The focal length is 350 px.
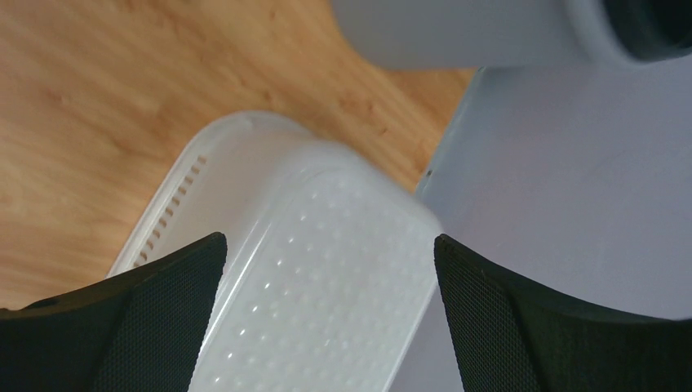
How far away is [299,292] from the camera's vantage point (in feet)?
0.910

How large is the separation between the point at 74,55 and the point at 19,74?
1.62 inches

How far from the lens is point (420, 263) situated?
353 millimetres

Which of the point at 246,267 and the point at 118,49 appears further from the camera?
the point at 118,49

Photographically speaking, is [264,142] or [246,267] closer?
[246,267]

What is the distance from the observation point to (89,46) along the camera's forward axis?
29.8 centimetres

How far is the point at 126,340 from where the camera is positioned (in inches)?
3.19

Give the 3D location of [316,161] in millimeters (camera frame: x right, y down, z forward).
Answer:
(-21, -26, 278)

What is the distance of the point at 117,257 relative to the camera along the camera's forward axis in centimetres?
33.3

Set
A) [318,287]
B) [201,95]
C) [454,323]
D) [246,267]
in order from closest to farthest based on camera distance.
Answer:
[454,323] → [246,267] → [318,287] → [201,95]

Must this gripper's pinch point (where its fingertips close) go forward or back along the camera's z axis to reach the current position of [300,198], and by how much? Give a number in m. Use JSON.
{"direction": "forward", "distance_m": 0.118}

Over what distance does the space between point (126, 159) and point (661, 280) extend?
52.7 cm

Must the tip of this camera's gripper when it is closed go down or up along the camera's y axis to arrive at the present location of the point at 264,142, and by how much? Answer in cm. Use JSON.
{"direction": "up", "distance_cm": 6.8}

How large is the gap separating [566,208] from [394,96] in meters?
0.264

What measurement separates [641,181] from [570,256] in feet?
0.369

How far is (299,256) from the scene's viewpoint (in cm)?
27.3

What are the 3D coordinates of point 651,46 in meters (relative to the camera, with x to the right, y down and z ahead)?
(0.227, -0.109, 0.256)

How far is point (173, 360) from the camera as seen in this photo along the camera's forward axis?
104mm

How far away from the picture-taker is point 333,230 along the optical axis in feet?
0.942

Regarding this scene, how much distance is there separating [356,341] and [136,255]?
0.744ft

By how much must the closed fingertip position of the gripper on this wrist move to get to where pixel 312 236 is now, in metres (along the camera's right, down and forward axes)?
(-0.018, 0.014, 0.128)

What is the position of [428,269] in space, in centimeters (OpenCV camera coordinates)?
(8.9, 7.8, 36.2)

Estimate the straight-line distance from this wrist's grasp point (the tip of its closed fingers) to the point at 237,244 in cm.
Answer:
12.4

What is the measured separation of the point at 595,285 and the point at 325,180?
32.3cm

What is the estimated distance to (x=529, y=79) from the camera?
56.2 centimetres

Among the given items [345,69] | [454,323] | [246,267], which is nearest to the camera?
[454,323]

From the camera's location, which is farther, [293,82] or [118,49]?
[293,82]
